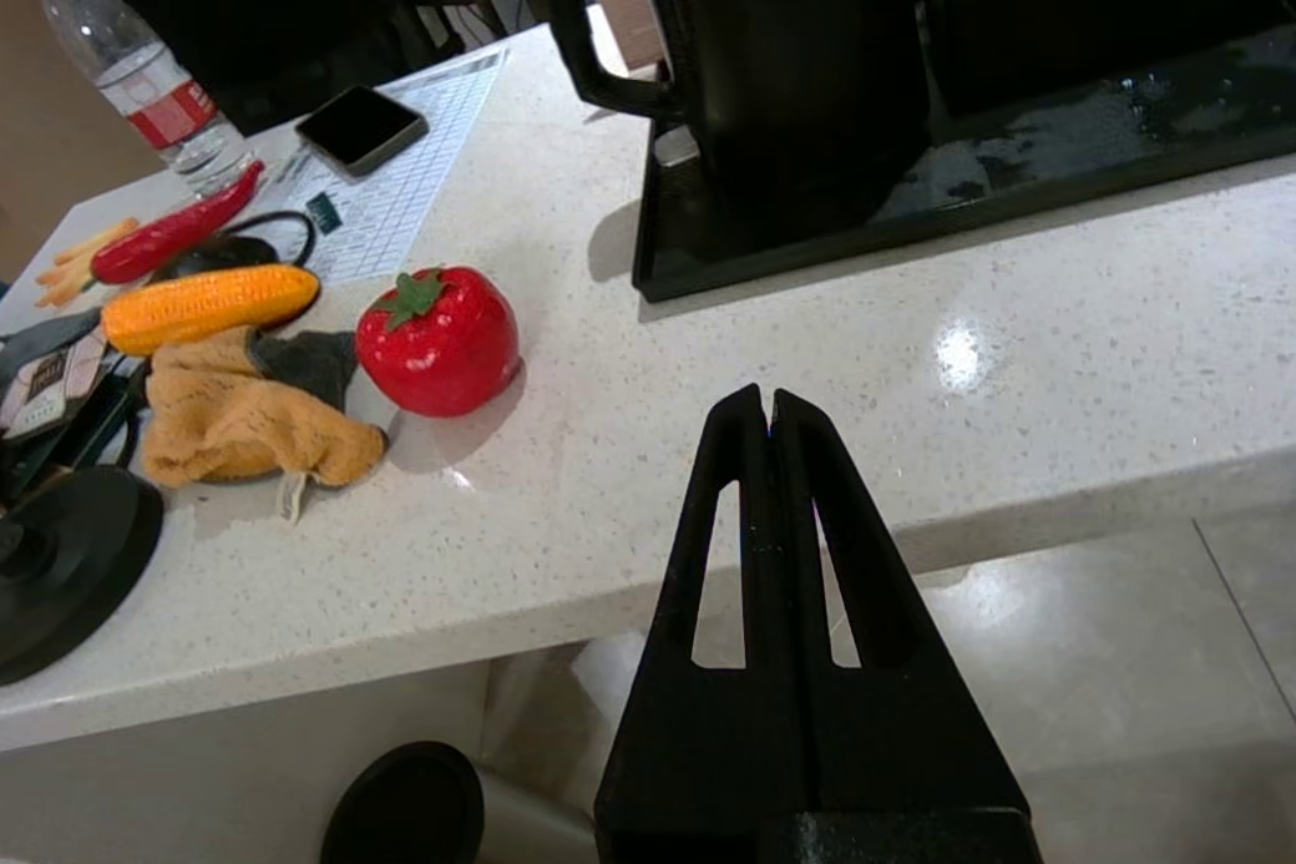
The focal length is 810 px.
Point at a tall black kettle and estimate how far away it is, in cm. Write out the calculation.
Pixel: (793, 89)
Edge pixels: (581, 96), (927, 96)
Size in the image = 927 - 581 = 346 px
Physical size ~ 19.4 cm
Depth = focal length * physical size / size in the image = 810 * 19.4 / 346 = 45.4 cm
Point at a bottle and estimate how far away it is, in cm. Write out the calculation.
Pixel: (117, 51)
Edge pixels: (117, 110), (175, 58)
Size in the image = sqrt((175 - 117)**2 + (110 - 58)**2) = 78 px
Physical size ~ 6.5 cm
Depth = focal length * physical size / size in the image = 810 * 6.5 / 78 = 67.5 cm
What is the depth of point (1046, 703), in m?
1.10
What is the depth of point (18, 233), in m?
1.78
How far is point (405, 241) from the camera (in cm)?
58.4
